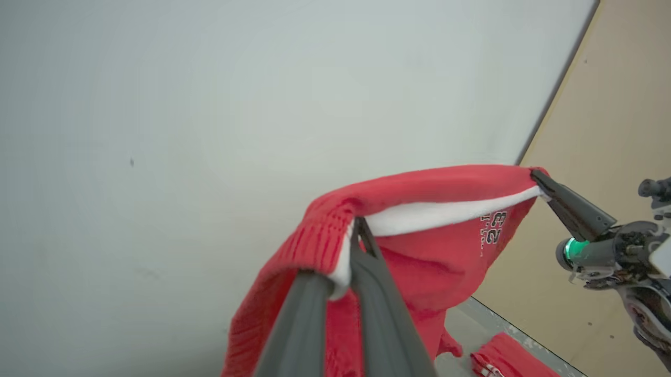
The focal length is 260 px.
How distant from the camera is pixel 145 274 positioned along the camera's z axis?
322mm

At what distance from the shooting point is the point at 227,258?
38.1 cm

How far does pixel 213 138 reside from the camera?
31.2cm

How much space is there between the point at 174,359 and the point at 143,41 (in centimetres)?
45.1

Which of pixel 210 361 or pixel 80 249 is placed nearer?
pixel 80 249

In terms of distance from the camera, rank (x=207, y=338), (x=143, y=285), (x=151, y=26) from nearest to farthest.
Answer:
(x=151, y=26) → (x=143, y=285) → (x=207, y=338)

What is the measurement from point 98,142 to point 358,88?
331 mm

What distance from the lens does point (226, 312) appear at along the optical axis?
1.371ft

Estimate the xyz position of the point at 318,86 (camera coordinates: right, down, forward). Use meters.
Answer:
(-0.020, -0.132, 0.365)

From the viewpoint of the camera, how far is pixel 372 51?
397 mm

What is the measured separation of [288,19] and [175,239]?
1.020ft

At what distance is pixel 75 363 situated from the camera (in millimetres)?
307

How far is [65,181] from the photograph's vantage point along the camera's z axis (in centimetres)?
24.5

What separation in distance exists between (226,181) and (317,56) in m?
0.21

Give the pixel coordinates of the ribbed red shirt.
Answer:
(435, 261)

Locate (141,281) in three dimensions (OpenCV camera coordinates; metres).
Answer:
(-0.246, 0.132, 0.322)

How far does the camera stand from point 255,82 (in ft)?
1.03

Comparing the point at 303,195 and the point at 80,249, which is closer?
the point at 80,249
